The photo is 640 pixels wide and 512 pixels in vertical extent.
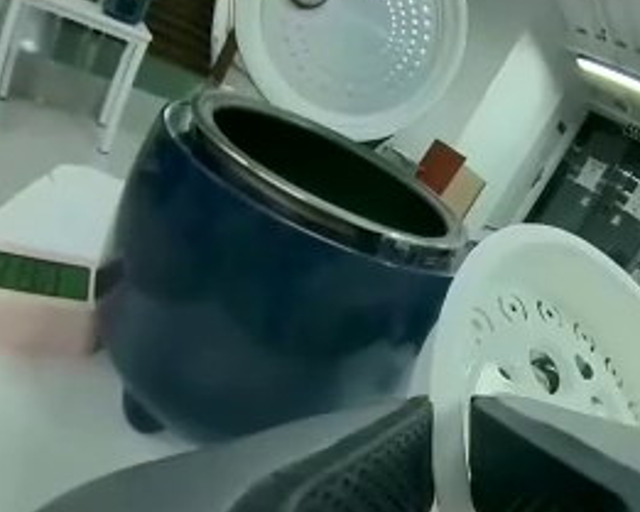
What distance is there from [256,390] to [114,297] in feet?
0.35

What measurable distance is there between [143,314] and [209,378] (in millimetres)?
53

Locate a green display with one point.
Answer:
(23,280)

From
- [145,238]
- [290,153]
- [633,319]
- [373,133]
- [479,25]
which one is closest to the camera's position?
[633,319]

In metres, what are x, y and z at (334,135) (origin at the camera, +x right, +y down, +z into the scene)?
(0.012, -0.124, 0.380)

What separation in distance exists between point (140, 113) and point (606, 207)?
5223mm

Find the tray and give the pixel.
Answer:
(560, 339)

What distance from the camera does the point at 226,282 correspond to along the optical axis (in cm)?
19.7

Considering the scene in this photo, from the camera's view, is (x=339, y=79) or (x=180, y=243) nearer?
(x=180, y=243)

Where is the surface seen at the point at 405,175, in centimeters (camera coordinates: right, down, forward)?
(8.6, -8.4, 37.3)

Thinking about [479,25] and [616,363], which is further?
[479,25]

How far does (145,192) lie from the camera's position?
0.708ft

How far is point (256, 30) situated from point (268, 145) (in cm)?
11.8

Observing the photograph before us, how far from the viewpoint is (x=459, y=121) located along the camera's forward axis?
3.15 m

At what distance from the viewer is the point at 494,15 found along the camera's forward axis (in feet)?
9.42

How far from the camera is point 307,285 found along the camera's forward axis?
0.19 metres

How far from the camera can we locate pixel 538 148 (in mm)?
3815

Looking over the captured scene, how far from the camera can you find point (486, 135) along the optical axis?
327.2 cm

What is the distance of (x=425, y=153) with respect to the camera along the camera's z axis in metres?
3.40
